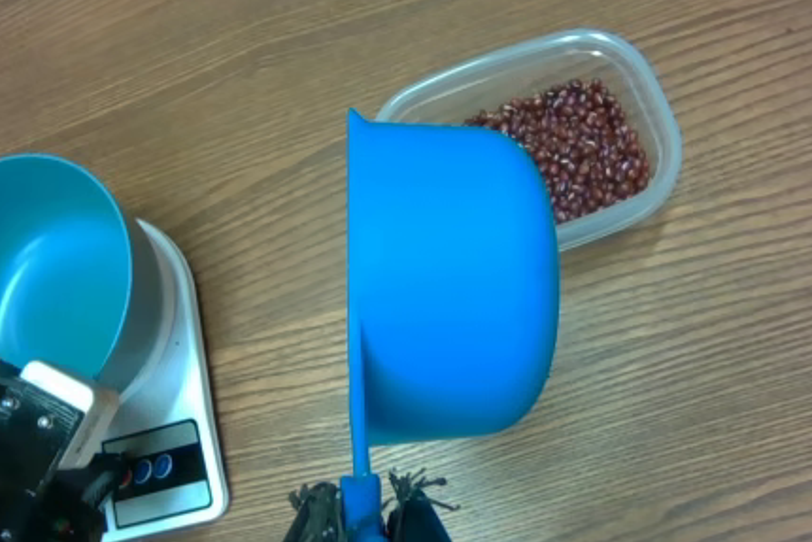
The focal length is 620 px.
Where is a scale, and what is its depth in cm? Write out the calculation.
Pixel: (170, 497)
Edges: (165, 235), (165, 531)
Apparent size = 531 - 235 = 296 px
Actual size ≈ 19.2 cm
Depth = focal length × actual size / apparent size = 620 × 19.2 / 296 = 40.2 cm
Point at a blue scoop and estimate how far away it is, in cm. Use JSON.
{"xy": [452, 223], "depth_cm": 10.5}
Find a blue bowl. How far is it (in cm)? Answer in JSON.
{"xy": [23, 278], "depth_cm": 41.3}
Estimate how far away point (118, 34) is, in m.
0.502
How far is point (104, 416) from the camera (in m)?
0.294
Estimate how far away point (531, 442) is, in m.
0.359
